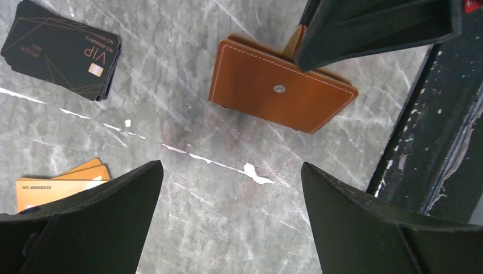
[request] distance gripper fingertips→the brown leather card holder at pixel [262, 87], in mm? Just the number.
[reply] 74
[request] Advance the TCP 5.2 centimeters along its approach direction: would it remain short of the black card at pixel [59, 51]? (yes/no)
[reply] Yes.
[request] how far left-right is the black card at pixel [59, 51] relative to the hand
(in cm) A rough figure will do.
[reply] 16 left
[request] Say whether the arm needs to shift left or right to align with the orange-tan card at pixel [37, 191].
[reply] left
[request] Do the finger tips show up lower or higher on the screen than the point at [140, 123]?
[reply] Lower.
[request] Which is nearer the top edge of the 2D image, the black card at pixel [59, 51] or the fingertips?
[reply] The black card at pixel [59, 51].
